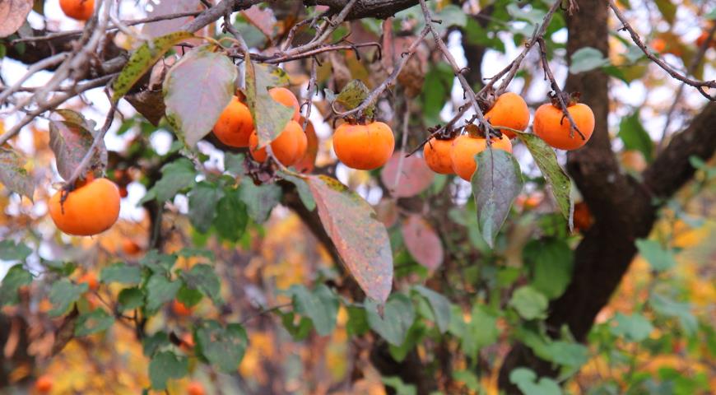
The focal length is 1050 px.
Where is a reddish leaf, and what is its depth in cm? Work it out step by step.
Location: (355, 234)
Endpoints: (321, 175), (388, 294)
Size in the image = sqrt((388 - 321)**2 + (294 - 175)**2) = 137 px
Real size ~ 12.4 cm
Distance = focal length * real size / size in the image = 1050 * 12.4 / 137 = 95.0 cm
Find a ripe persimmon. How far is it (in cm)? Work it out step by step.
Location: (86, 207)
Endpoints: (52, 220), (118, 196)
Size in the image = sqrt((118 - 52)**2 + (220 - 196)**2) = 70 px
Real size ~ 6.6 cm
Distance = focal length * real size / size in the image = 1050 * 6.6 / 70 = 99.0 cm
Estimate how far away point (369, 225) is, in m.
0.954
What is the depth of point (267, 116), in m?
0.908
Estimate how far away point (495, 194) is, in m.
0.951
